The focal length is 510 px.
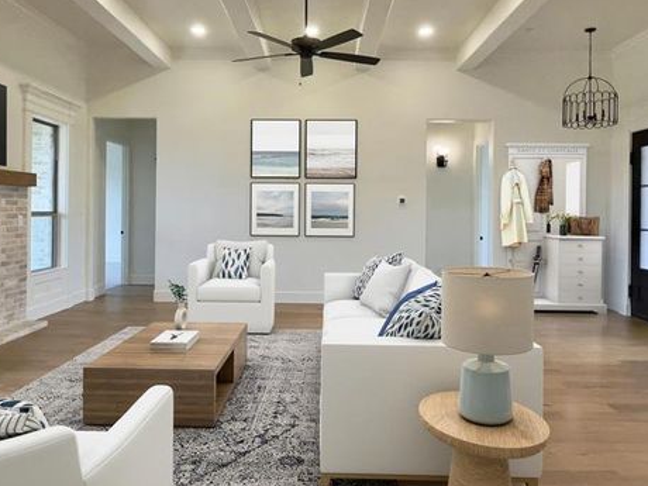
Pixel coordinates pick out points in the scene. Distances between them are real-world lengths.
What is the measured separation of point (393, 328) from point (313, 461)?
2.54 ft

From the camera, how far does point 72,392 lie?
3.36 metres

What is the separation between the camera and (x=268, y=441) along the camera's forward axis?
2.74 metres

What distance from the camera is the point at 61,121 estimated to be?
5.99 meters

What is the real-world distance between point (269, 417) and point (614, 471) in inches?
70.5

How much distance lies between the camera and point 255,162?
662 cm

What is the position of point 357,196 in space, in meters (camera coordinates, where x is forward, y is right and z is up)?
(6.66, 0.43, 0.62)

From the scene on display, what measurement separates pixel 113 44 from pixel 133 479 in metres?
6.18

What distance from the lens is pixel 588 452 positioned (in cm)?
273

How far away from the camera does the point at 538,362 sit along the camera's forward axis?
2.17 meters

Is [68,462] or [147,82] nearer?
[68,462]

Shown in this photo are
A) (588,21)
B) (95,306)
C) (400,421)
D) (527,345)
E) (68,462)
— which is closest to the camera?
(68,462)

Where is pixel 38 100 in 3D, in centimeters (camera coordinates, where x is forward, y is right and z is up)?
(545, -312, 156)

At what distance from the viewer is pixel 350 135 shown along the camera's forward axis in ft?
21.6

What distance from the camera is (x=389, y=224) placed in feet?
21.9

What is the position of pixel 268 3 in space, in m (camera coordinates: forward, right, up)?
(4.90, -0.55, 2.37)

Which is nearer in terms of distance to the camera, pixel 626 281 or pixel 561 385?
pixel 561 385

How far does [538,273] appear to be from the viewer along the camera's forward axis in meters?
6.64

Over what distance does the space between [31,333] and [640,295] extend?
658cm

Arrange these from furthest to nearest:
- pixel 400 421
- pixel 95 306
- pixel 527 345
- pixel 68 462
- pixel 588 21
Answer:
pixel 95 306
pixel 588 21
pixel 400 421
pixel 527 345
pixel 68 462

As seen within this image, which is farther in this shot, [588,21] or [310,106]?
[310,106]

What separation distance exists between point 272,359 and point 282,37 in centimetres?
374

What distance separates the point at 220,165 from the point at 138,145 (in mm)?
2404
